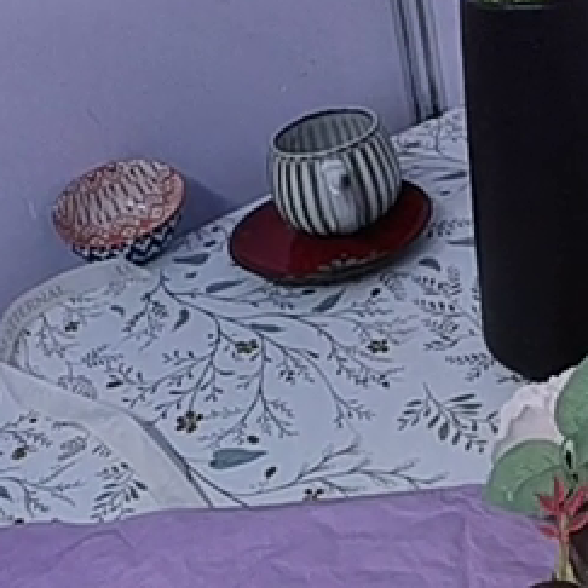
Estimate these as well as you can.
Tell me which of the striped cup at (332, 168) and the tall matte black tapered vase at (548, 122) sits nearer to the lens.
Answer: The tall matte black tapered vase sits closer.
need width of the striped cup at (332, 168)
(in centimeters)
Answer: 9.5 centimeters or so.
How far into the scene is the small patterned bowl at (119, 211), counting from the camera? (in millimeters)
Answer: It's roughly 668 millimeters from the lens.
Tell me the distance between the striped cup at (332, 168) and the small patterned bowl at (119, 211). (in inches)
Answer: roughly 8.4 inches
